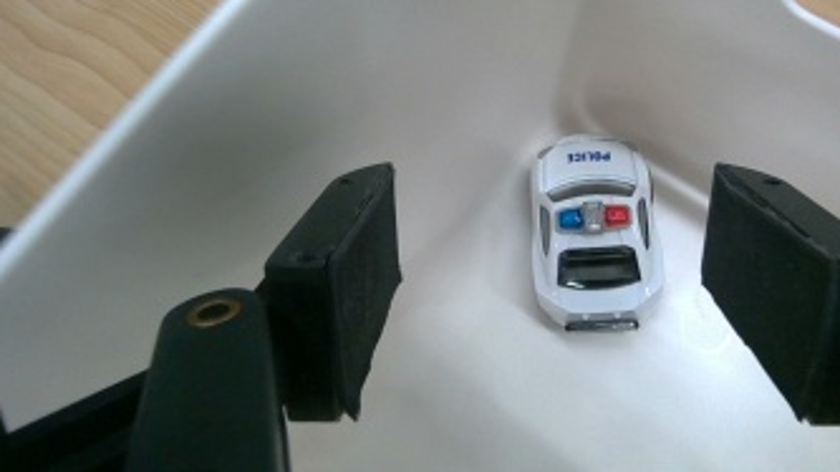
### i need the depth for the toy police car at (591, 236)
approximately 16.3 cm

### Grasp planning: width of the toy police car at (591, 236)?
approximately 3.7 cm

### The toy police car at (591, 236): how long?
approximately 6.2 cm

